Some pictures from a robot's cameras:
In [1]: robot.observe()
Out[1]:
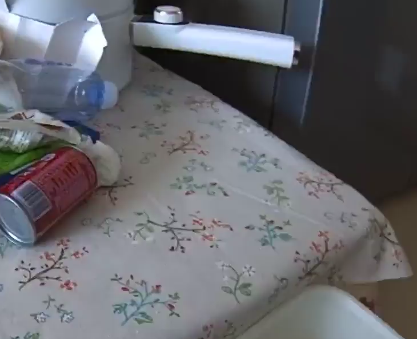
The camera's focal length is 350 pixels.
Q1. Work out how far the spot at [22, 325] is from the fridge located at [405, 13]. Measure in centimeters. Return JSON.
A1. {"result_cm": 72.2}

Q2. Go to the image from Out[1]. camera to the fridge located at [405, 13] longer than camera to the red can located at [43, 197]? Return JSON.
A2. {"result": true}

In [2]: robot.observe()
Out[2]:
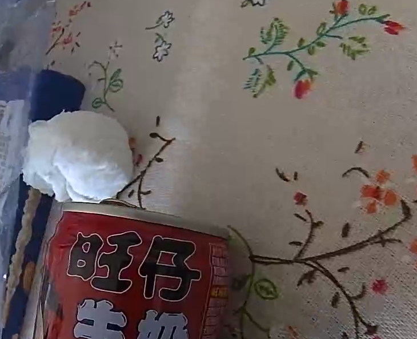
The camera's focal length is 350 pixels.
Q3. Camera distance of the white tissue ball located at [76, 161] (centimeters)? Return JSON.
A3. {"result_cm": 14.3}

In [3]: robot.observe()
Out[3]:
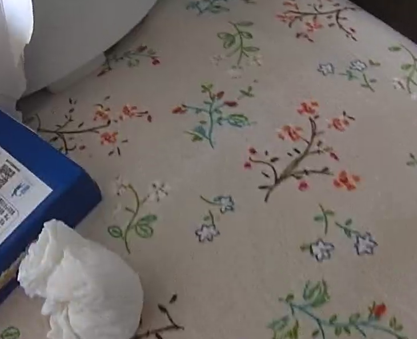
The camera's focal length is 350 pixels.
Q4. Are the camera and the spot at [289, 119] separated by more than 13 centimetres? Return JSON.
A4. {"result": true}

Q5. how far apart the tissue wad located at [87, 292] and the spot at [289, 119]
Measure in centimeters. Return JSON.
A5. {"result_cm": 12.5}

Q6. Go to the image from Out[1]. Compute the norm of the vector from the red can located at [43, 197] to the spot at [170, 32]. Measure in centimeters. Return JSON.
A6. {"result_cm": 28.8}

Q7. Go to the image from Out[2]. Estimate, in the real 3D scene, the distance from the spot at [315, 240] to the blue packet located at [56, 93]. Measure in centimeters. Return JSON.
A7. {"result_cm": 13.5}

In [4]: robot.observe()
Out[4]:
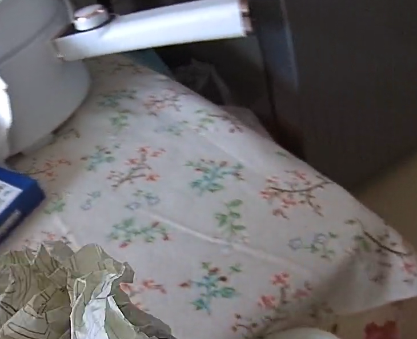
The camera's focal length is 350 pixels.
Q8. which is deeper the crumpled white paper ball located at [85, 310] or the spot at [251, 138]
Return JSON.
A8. {"result": "spot at [251, 138]"}

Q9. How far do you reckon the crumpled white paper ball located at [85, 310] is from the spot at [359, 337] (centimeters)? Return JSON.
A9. {"result_cm": 28.6}

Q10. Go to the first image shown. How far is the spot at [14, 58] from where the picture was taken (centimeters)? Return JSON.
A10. {"result_cm": 41.6}

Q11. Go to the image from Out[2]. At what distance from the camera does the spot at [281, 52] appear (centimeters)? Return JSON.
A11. {"result_cm": 13.2}

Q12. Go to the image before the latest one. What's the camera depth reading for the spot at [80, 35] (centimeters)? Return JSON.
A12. {"result_cm": 22.3}

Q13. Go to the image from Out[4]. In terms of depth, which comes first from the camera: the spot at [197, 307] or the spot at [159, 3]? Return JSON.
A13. {"result": "spot at [197, 307]"}

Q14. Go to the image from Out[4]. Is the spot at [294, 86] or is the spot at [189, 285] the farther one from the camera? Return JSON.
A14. {"result": "spot at [294, 86]"}

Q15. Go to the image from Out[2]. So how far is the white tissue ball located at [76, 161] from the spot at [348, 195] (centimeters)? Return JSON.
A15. {"result_cm": 9.3}

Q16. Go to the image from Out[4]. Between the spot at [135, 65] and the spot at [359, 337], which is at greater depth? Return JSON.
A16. {"result": "spot at [135, 65]"}

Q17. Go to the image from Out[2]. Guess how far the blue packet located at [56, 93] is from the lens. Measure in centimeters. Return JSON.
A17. {"result_cm": 18.3}

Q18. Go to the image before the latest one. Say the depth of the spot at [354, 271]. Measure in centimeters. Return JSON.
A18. {"result_cm": 14.9}

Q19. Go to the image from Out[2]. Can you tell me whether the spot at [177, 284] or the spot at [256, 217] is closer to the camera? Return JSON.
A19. {"result": "spot at [177, 284]"}

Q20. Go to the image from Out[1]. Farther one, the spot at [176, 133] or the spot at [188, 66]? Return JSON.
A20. {"result": "spot at [188, 66]"}

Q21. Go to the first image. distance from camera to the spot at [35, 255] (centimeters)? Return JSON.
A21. {"result_cm": 29.8}

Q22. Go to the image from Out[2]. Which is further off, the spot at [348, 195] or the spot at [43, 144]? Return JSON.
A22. {"result": "spot at [43, 144]"}

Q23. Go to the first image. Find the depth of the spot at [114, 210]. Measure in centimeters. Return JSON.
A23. {"result_cm": 35.5}

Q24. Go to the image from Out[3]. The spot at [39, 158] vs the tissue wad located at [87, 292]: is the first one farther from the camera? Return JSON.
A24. {"result": true}

